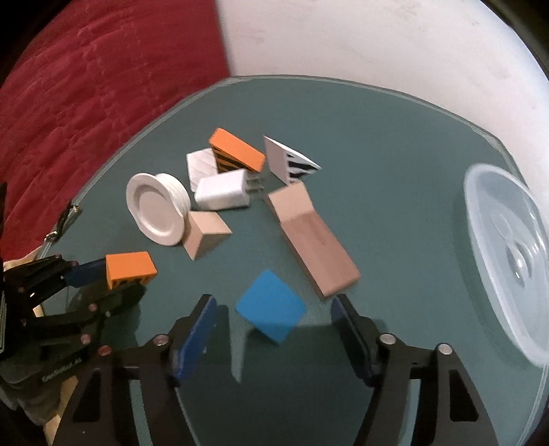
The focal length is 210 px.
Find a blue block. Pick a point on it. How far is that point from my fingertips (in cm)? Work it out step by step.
Where the fingertips would meet: at (278, 299), depth ≈ 12.9 cm
Blue block: at (270, 315), depth ≈ 11.4 cm
Forward = object depth - fingertip depth = 11.4 - 12.9 = -1.5 cm
Right of the fingertips ≈ -0.4 cm
Down from the fingertips ≈ 0.5 cm
Distance = √(forward² + right² + down²) = √((-1.5)² + (-0.4)² + 0.5²) = 1.6 cm
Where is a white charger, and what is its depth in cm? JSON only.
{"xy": [223, 190], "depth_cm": 16.0}
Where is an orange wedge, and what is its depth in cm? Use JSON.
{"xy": [237, 154], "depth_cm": 18.7}
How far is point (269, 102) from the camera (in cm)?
30.6
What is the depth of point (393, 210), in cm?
15.8
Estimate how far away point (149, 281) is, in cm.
14.5
